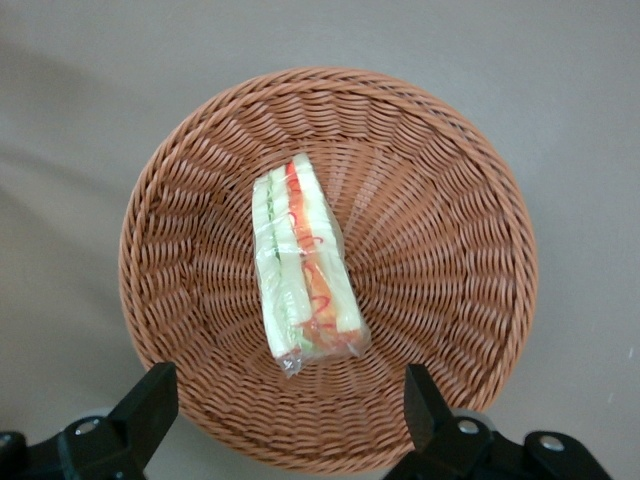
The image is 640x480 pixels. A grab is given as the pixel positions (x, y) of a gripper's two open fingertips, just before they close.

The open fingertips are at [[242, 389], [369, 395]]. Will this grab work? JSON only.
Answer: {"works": false, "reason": "misses"}

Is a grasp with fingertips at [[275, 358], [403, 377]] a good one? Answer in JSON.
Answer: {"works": false, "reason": "slips"}

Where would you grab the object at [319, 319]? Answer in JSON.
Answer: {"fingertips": [[245, 328], [379, 276]]}

